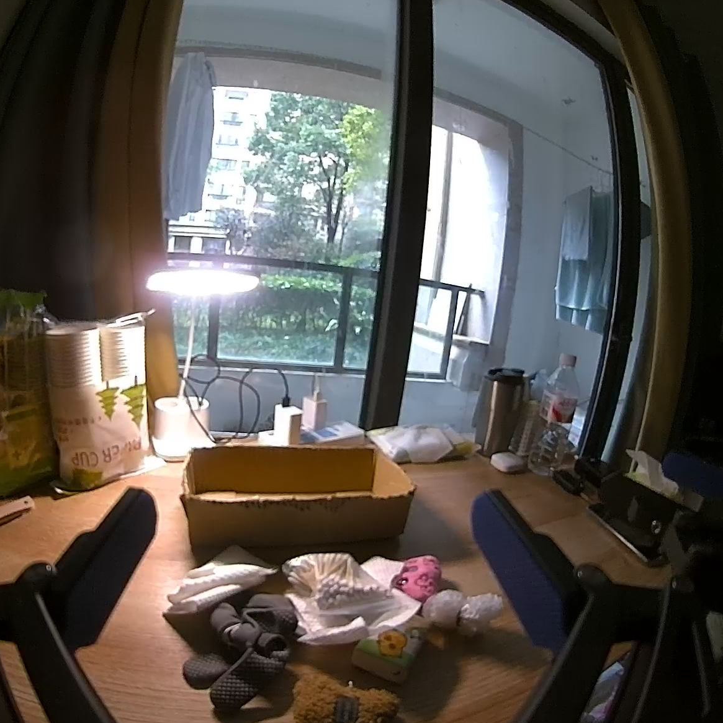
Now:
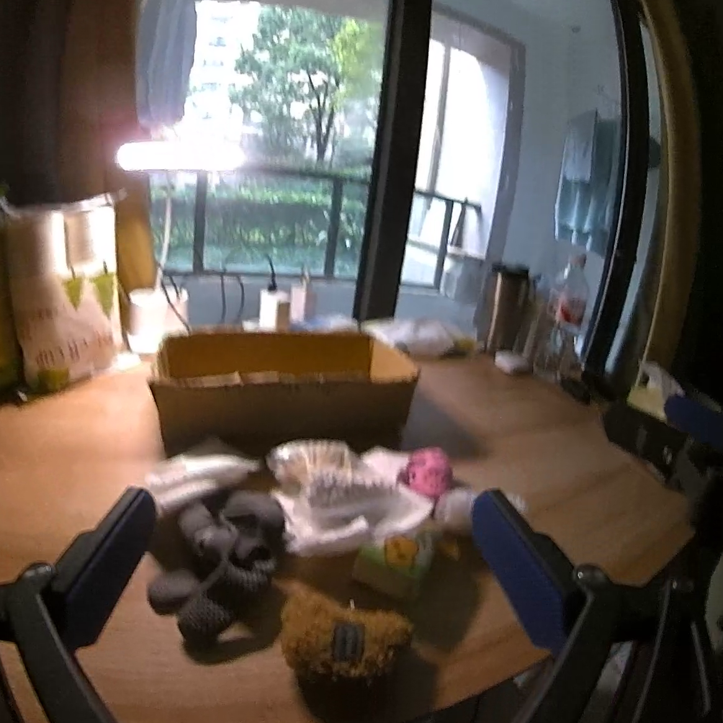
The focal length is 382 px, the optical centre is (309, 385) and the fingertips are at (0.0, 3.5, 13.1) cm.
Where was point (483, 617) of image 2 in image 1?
[462, 693]
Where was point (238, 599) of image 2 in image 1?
[259, 679]
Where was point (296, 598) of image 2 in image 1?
[306, 678]
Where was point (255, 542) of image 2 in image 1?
[273, 634]
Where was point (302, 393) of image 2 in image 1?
[312, 510]
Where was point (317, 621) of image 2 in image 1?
[322, 695]
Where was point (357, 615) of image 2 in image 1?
[354, 692]
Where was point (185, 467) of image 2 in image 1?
[213, 572]
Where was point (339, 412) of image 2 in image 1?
[344, 525]
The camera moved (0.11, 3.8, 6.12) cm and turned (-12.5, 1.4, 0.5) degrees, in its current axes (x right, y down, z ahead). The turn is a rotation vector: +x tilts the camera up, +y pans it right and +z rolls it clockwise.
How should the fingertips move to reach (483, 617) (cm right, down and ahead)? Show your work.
Match in image 1: (462, 693)
Lens distortion: too large to triangulate
Estimated depth ≈ 20.5 cm
Right of the camera ≈ 11.9 cm
Down from the camera ≈ 15.9 cm
Offset = (right, down, depth) − fingertips = (11.9, 15.9, 20.5) − (0.0, 3.5, 13.1) = (11.9, 12.4, 7.4) cm
Would closing now pinch that exact spot? no
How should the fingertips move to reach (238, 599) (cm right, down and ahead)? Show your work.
Match in image 1: (259, 679)
Lens distortion: too large to triangulate
Estimated depth ≈ 19.3 cm
Right of the camera ≈ -4.1 cm
Down from the camera ≈ 12.4 cm
Offset = (right, down, depth) − fingertips = (-4.1, 12.4, 19.3) − (0.0, 3.5, 13.1) = (-4.1, 8.9, 6.2) cm
Would closing now pinch that exact spot? no
